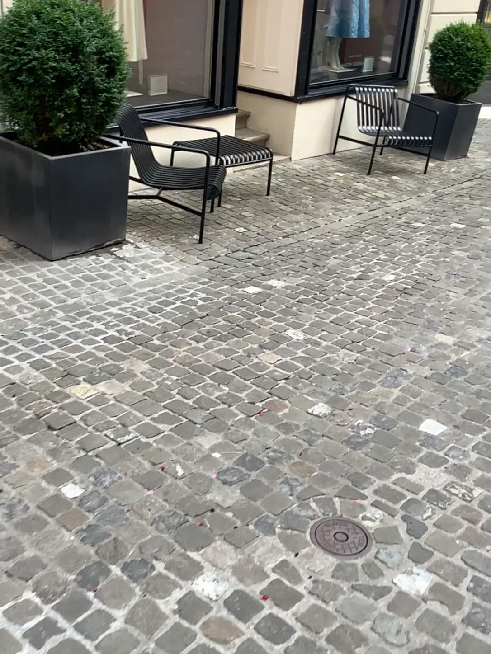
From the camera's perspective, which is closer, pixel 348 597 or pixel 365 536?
pixel 348 597

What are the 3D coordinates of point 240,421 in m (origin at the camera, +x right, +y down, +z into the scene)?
(-0.02, 0.36, 2.78)

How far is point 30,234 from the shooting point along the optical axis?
13.9 ft

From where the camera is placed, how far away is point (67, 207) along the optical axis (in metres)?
4.25

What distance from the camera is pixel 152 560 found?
2.04 metres

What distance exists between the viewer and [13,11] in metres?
3.94

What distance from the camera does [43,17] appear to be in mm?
3869

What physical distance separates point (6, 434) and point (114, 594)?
914 millimetres

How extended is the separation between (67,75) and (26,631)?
120 inches

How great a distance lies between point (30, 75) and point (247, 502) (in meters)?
2.73

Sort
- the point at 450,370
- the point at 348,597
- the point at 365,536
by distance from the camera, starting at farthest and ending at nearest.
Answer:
the point at 450,370
the point at 365,536
the point at 348,597

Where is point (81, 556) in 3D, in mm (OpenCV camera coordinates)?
(-470, 657, 2037)

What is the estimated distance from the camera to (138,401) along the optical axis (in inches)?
113

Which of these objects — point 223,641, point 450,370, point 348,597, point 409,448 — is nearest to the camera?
point 223,641

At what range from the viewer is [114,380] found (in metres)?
3.02

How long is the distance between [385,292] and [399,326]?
497mm

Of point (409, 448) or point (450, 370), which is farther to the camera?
point (450, 370)

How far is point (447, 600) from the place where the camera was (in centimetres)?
194

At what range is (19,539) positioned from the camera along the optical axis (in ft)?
6.85

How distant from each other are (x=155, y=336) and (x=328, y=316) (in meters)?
0.94

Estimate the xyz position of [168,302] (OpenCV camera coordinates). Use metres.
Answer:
(-0.41, -0.13, 3.87)

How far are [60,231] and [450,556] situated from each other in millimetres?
3015

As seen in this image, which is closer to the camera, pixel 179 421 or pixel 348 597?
pixel 348 597
